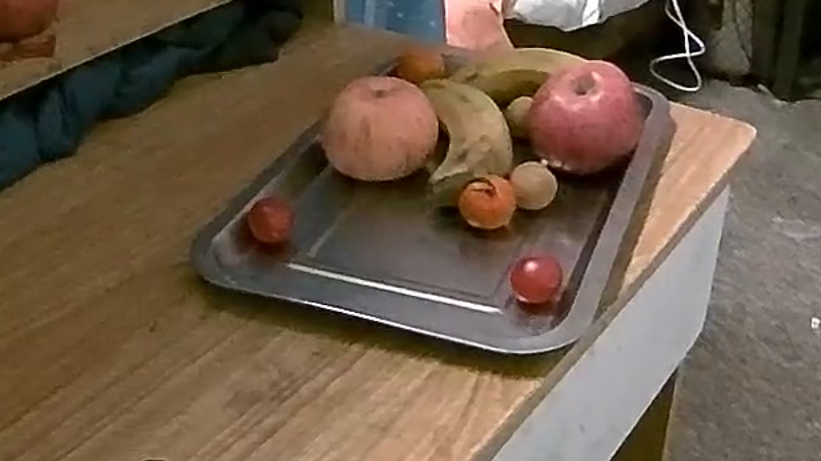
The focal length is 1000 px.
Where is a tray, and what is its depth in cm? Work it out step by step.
Pixel: (372, 253)
Edges: (197, 270), (640, 213)
Size in the image = sqrt((640 - 197)^2 + (270 - 213)^2) = 447 px
Actual size: about 23.6 cm
Depth = focal length * actual size / size in the image = 1000 * 23.6 / 447 = 52.8 cm
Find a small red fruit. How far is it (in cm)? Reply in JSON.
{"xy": [536, 277], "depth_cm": 48.7}
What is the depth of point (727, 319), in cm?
171.6
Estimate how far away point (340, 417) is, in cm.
42.0
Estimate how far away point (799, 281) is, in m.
1.82
